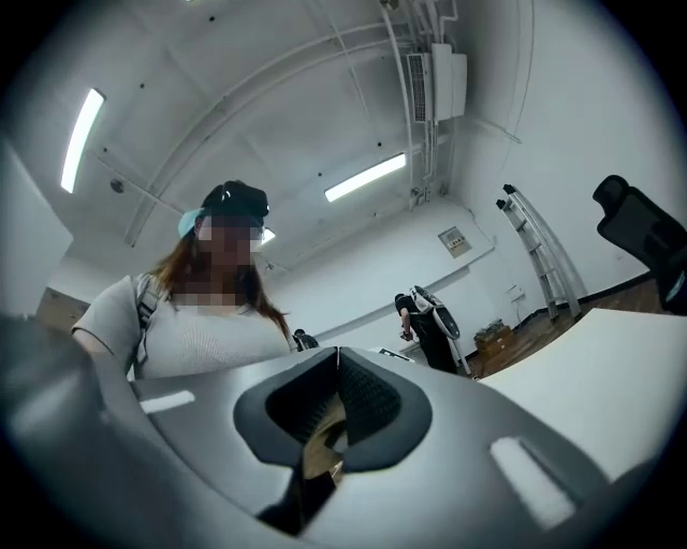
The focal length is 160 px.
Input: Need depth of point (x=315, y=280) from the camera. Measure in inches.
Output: 133.1 in
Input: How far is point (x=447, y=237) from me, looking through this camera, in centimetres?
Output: 265.1 cm
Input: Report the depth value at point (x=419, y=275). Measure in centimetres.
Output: 265.5 cm
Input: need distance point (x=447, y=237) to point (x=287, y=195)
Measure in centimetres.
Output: 288.1 cm
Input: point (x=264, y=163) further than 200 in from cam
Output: no
